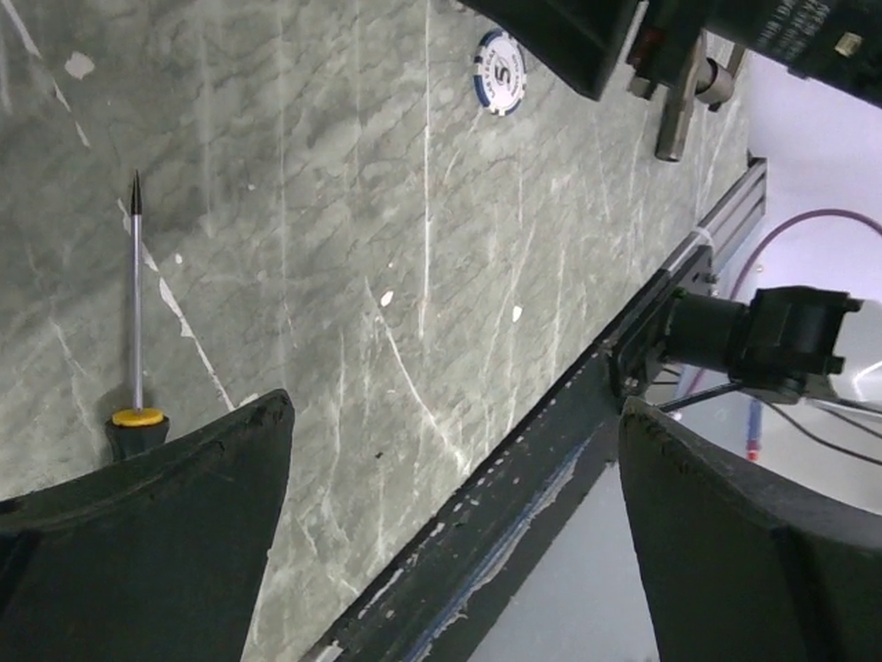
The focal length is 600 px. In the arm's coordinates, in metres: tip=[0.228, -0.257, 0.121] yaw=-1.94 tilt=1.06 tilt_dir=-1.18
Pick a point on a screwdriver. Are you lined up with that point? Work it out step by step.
Screwdriver: at (138, 426)
Spot straight below the gripper: (222, 334)
Offset right in the picture ≈ -0.037 m
Offset up in the picture ≈ -0.020 m
Picture right, in the arm's axes = (cos(yaw), sin(yaw)) = (cos(-1.94), sin(-1.94)) = (-0.361, -0.933)
Picture up, in the arm's axes = (-sin(yaw), cos(yaw)) = (0.933, -0.361)
Move = offset right × picture right + offset up × picture up = -0.037 × (-0.361, -0.933) + (-0.020) × (0.933, -0.361) = (-0.005, 0.042) m
New position = tip + move = (0.228, -0.257) + (-0.005, 0.042) = (0.223, -0.215) m
Length of the move = √((-0.005)² + 0.042²) = 0.042 m
Lined up (within 0.02 m)? 0.042 ≥ 0.02, so no
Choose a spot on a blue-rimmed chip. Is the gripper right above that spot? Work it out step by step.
Blue-rimmed chip: at (499, 76)
Spot straight below the gripper: (222, 334)
Offset right in the picture ≈ 0.152 m
Offset up in the picture ≈ 0.107 m
Picture right, in the arm's axes = (cos(yaw), sin(yaw)) = (cos(-1.94), sin(-1.94)) = (-0.361, -0.933)
Picture up, in the arm's axes = (-sin(yaw), cos(yaw)) = (0.933, -0.361)
Move = offset right × picture right + offset up × picture up = 0.152 × (-0.361, -0.933) + 0.107 × (0.933, -0.361) = (0.045, -0.180) m
New position = tip + move = (0.228, -0.257) + (0.045, -0.180) = (0.273, -0.437) m
Length of the move = √(0.045² + (-0.180)²) = 0.186 m
Lined up (within 0.02 m)? 0.186 ≥ 0.02, so no
